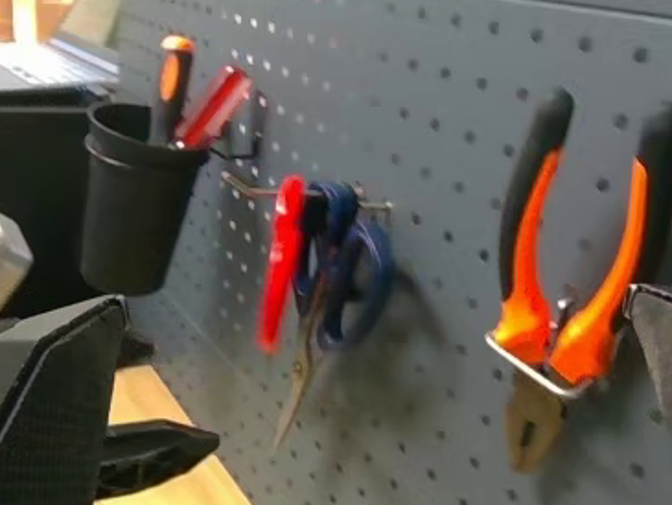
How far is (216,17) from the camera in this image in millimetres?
515

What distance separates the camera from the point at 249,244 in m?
0.503

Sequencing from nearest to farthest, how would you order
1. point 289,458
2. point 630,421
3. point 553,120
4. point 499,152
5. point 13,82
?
point 553,120
point 630,421
point 499,152
point 289,458
point 13,82

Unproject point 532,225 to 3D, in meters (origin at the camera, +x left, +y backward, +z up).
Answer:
(-0.066, -0.246, 0.009)

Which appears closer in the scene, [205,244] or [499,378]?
[499,378]

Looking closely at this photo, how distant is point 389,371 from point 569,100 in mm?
192

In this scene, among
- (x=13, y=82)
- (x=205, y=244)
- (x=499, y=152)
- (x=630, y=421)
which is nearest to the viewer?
(x=630, y=421)

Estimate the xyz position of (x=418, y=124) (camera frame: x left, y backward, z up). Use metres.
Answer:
(-0.039, -0.344, 0.060)

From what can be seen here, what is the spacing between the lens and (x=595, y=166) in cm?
26.7

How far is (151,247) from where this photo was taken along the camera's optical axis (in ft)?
1.576

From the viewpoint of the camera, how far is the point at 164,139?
0.483 meters

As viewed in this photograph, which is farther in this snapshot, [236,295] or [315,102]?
[236,295]

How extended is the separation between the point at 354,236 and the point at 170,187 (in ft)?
0.535

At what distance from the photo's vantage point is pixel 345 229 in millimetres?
354

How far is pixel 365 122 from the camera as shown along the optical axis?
379 mm

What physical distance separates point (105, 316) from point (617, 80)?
217 mm

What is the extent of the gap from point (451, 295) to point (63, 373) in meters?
0.267

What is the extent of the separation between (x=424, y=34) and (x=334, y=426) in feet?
0.759

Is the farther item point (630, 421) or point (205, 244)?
point (205, 244)

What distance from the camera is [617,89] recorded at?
258 millimetres

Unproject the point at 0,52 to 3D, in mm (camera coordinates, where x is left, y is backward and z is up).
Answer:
(528, -1115, 315)

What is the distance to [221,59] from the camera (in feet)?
1.678

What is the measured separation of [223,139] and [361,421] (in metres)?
0.229
